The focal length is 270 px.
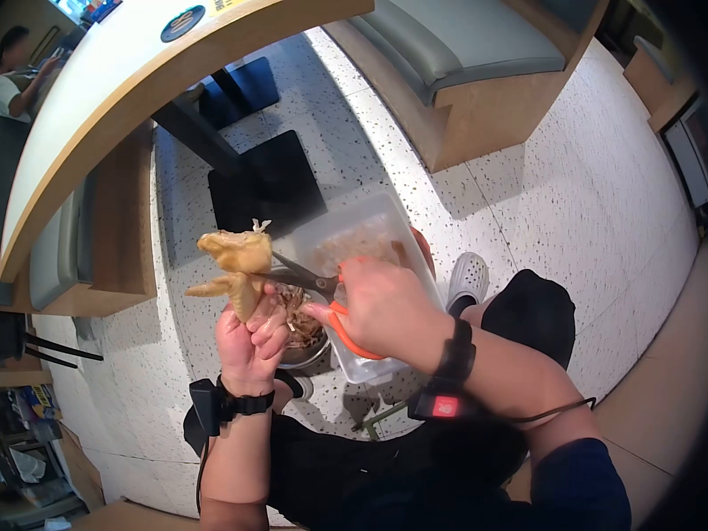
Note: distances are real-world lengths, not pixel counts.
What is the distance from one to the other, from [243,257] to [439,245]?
2.194ft

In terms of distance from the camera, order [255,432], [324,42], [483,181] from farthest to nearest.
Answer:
1. [324,42]
2. [483,181]
3. [255,432]

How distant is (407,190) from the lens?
83.9cm

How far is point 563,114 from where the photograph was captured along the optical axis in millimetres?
762

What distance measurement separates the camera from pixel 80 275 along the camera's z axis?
467 mm

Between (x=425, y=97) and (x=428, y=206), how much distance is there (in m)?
0.407

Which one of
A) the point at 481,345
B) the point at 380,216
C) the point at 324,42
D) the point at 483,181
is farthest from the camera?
the point at 324,42

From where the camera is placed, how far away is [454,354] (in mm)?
243

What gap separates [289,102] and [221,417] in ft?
3.527

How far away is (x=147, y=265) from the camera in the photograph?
853mm

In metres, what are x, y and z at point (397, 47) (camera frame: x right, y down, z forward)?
(0.106, -0.444, 0.424)

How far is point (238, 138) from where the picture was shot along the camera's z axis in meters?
0.934

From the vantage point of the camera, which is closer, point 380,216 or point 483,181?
point 380,216

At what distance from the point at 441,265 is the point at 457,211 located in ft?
0.598

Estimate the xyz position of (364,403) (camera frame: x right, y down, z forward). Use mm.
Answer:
(43, 423, 760)

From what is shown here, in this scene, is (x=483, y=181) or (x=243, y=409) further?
(x=483, y=181)

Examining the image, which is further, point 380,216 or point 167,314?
point 167,314

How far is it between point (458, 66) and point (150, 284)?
3.932 ft

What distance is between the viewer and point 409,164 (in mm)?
849

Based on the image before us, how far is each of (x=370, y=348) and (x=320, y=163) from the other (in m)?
0.751

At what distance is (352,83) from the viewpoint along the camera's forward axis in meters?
0.908

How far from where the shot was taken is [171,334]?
33.13 inches

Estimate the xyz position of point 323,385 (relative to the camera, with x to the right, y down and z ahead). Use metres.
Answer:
(-0.088, 0.372, 0.785)
